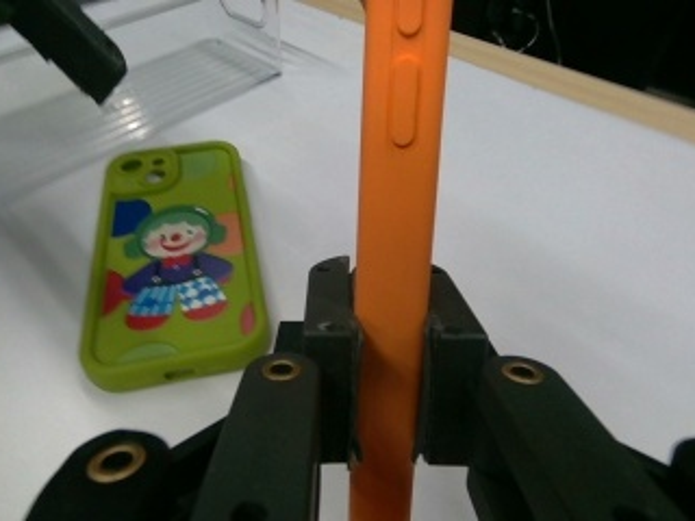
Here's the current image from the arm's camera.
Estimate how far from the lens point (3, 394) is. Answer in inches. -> 7.1 in
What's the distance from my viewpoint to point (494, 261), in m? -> 0.236 m
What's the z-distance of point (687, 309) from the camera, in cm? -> 21.9 cm
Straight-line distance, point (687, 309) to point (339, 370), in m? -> 0.212 m
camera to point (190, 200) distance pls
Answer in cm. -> 24.5 cm
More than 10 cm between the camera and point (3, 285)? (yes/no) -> yes
